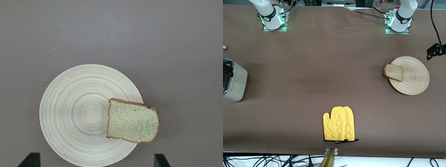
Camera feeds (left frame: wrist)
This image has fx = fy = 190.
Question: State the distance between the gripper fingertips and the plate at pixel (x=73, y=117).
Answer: Roughly 41.6 cm.

